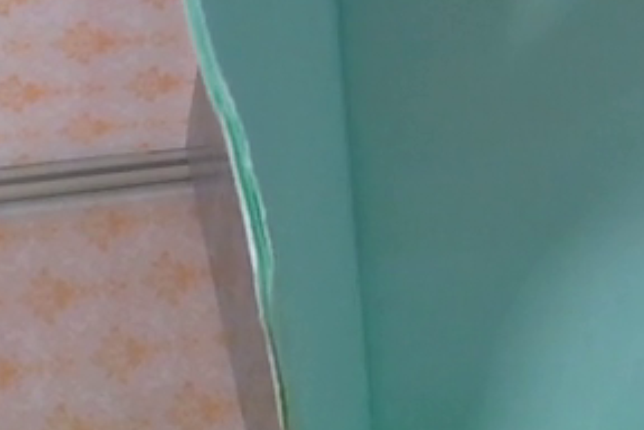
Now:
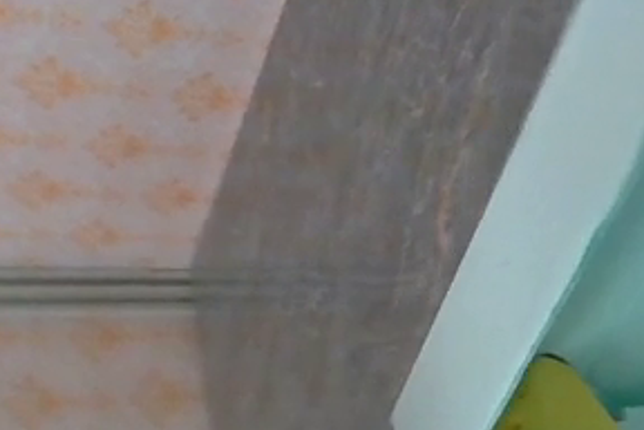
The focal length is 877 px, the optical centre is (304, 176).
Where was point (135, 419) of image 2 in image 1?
[149, 300]
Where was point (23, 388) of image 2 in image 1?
[38, 282]
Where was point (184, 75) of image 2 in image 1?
out of view
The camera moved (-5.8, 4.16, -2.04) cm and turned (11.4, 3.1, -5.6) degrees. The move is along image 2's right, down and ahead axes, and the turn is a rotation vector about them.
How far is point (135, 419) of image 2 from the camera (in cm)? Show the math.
Match in image 1: (149, 300)
Lens distortion: small
With the camera's turn undone = (149, 300) rotated by (-11.4, -3.1, 5.6) degrees = (70, 469)
Parallax in x = 70 - 135 = -65 px
Pixels from centre = 70 - 304 = -234 px
Depth = (focal length * move right - pixels from centre * move ahead) / parallax = (877 * (-5.8) - (-234) * (-2.04)) / (-65) = (-5086.6 - 477.36) / (-65) = -5563.96 / (-65) = 85.6 cm
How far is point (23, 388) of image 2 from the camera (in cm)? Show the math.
Match in image 1: (38, 282)
Lens distortion: small
With the camera's turn undone = (38, 282) rotated by (-11.4, -3.1, 5.6) degrees = (-46, 438)
Parallax in x = -46 - 23 = -69 px
Pixels from centre = -46 - 304 = -350 px
Depth = (focal length * move right - pixels from centre * move ahead) / parallax = (877 * (-5.8) - (-350) * (-2.04)) / (-69) = (-5086.6 - 714) / (-69) = -5800.6 / (-69) = 84.1 cm
